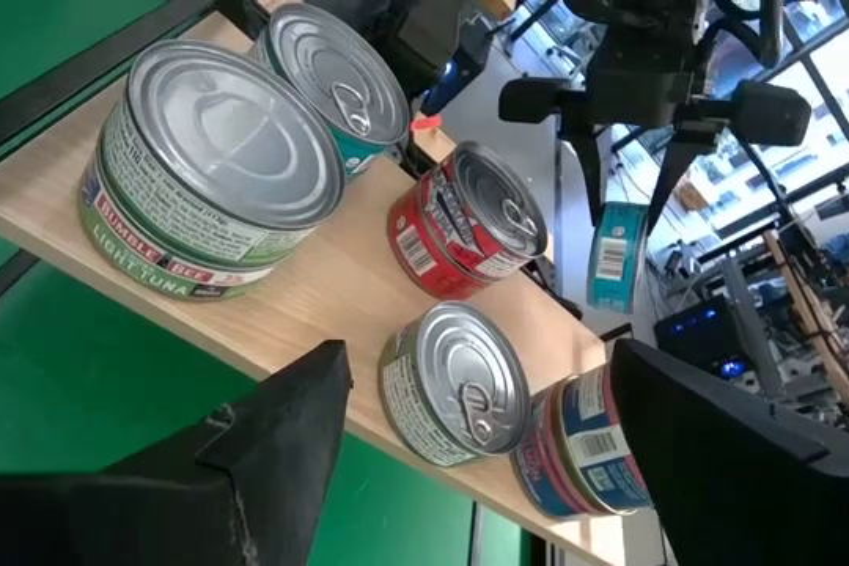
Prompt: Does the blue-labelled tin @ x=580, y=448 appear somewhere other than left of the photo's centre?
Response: Yes.

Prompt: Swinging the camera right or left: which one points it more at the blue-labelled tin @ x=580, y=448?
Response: Right.

